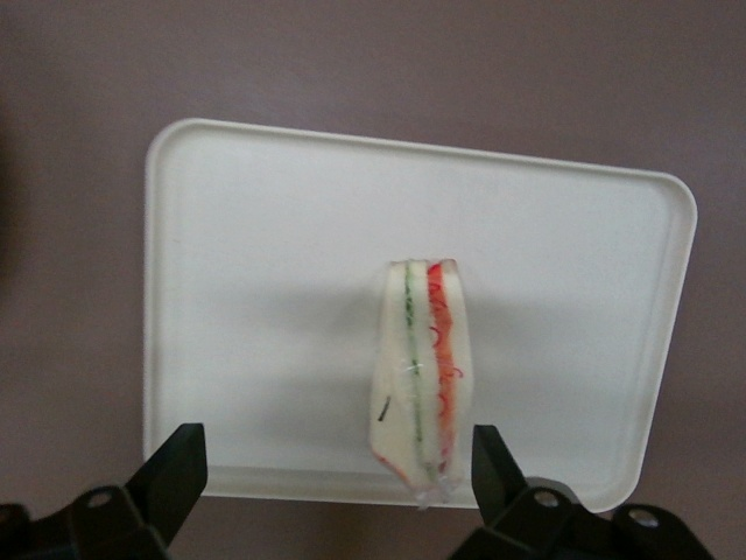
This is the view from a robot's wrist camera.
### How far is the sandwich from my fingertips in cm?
12.9 cm.

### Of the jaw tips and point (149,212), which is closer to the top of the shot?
Point (149,212).

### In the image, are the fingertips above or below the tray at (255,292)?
Below.

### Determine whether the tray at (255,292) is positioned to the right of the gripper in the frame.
No.

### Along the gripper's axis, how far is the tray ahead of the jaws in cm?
16.1 cm.

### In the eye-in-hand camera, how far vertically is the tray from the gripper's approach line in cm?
Up: 2.2 cm.

